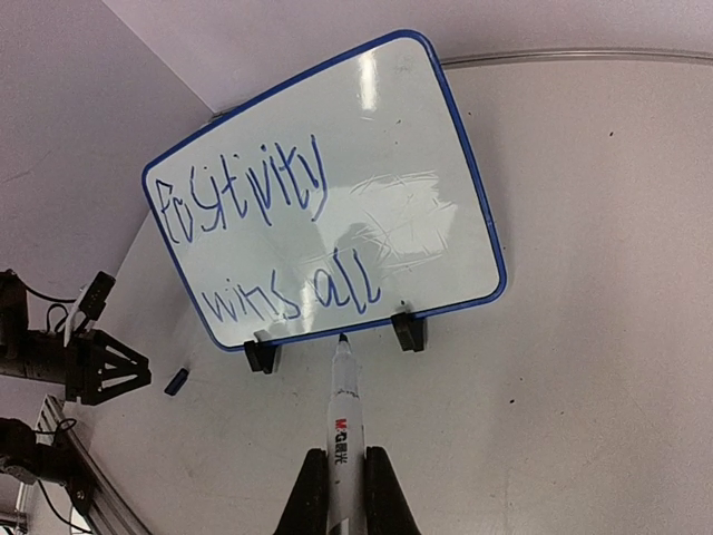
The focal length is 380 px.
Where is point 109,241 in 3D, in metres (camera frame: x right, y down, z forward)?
(-0.494, -0.058, 0.692)

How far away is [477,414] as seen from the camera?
268mm

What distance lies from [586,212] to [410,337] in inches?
7.57

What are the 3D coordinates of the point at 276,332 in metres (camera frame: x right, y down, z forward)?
(-0.068, 0.061, 0.359)

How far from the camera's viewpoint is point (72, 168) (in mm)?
604

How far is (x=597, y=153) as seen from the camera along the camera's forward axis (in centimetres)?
31.0

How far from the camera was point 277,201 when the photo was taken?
0.991 ft

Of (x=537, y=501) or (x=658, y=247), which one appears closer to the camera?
(x=537, y=501)

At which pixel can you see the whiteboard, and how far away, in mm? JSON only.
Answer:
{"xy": [401, 145], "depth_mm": 253}

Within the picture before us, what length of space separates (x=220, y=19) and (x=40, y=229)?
1.693 feet

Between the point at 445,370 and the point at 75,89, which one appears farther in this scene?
the point at 75,89

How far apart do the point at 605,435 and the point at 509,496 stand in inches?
3.20

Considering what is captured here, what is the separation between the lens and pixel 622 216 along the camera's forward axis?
273mm

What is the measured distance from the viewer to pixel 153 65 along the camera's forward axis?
0.70m

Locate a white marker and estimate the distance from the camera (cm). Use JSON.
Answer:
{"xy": [345, 414], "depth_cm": 10.1}

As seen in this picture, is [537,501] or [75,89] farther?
[75,89]

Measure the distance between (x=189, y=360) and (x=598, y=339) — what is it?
44.7 centimetres

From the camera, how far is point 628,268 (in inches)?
9.95

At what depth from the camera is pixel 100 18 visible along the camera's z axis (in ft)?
1.88
